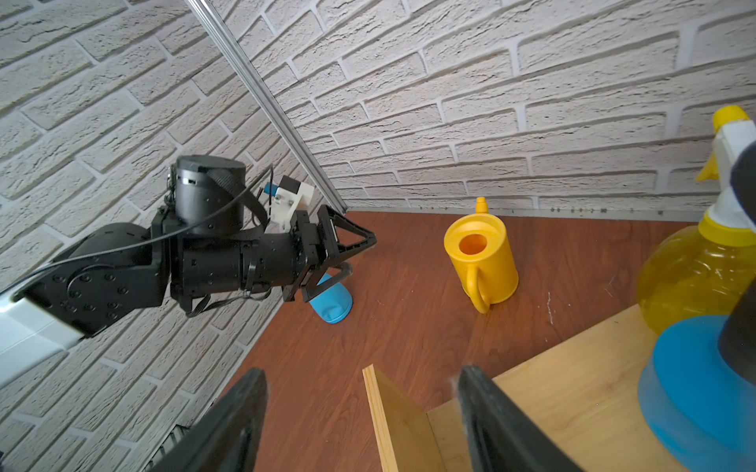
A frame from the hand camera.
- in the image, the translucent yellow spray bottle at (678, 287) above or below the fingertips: Above.
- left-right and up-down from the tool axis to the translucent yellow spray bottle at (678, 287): Right by 11.1 inches, down by 2.4 inches.
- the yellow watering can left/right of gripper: Right.
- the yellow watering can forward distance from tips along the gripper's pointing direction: 12.7 inches.
